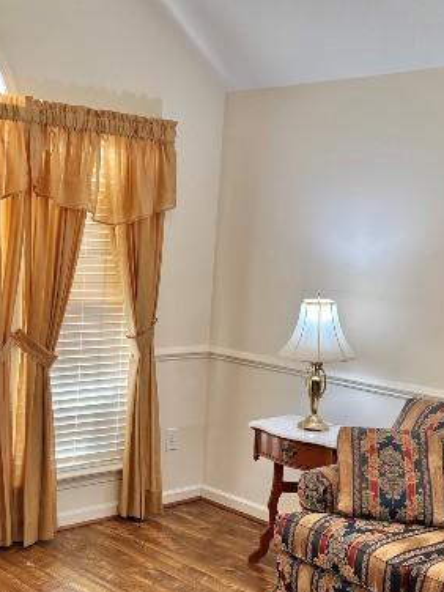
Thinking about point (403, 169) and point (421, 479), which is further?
point (403, 169)

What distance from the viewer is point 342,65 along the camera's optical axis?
4.73 m

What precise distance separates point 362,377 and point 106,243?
1.57 meters

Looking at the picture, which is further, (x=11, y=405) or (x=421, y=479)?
(x=11, y=405)

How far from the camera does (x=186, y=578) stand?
427cm

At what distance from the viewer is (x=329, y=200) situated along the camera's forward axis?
4903 millimetres

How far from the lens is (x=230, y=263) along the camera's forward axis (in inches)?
214

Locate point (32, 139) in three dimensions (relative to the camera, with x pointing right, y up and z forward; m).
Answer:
(-0.94, 0.78, 4.37)

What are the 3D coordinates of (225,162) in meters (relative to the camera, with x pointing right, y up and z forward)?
(0.02, 0.81, 5.46)

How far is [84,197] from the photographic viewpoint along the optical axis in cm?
458

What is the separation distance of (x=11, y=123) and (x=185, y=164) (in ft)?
4.19

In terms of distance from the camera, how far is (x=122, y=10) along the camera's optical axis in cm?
484

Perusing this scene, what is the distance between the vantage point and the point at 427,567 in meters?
3.22

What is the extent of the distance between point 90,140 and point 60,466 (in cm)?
177

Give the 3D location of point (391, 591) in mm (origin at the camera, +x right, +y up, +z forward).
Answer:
(609, -1069, 3261)

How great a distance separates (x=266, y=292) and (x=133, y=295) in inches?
32.0

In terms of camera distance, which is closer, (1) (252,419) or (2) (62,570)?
(2) (62,570)

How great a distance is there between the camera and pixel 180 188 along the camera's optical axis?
5268mm

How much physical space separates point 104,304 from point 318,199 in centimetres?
133

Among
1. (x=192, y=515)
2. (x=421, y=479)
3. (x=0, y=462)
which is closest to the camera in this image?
(x=421, y=479)

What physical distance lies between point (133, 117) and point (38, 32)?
668 millimetres

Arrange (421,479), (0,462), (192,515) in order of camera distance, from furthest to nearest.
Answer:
(192,515) > (0,462) > (421,479)

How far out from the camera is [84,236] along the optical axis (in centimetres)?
481
